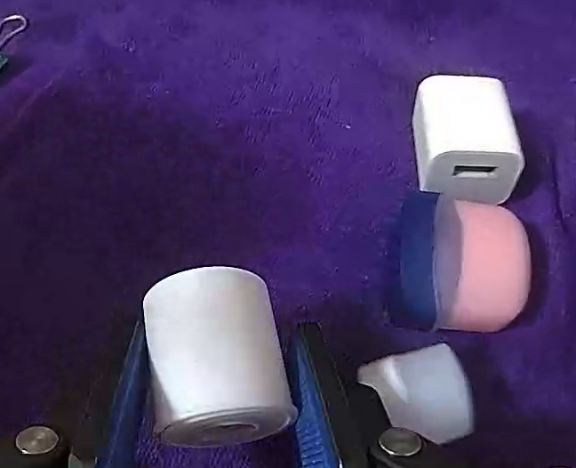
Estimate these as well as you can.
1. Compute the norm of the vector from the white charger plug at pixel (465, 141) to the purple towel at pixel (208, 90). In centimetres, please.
around 9.3 cm
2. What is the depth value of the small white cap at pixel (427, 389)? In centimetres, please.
around 11.1 cm
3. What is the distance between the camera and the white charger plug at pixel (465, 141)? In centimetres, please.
around 13.9 cm
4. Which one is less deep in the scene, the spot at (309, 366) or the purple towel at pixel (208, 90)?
the spot at (309, 366)
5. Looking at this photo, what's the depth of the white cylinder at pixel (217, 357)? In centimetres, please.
around 9.9 cm
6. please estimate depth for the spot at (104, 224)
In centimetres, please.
around 16.3 cm
